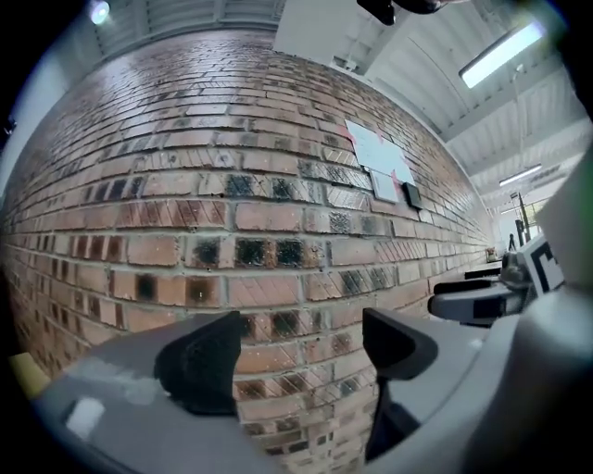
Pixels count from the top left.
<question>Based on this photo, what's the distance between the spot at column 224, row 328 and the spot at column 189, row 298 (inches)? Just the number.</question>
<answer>6.9</answer>
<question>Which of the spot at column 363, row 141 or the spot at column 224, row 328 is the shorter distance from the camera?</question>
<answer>spot at column 224, row 328</answer>
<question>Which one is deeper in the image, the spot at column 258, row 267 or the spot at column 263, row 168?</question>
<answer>spot at column 263, row 168</answer>
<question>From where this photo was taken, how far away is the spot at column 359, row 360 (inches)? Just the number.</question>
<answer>9.0</answer>
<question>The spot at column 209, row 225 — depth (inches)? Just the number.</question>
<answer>8.0</answer>
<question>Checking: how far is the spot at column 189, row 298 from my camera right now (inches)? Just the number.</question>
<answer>6.8</answer>
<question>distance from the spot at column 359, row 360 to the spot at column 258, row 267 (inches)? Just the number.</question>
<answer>11.2</answer>
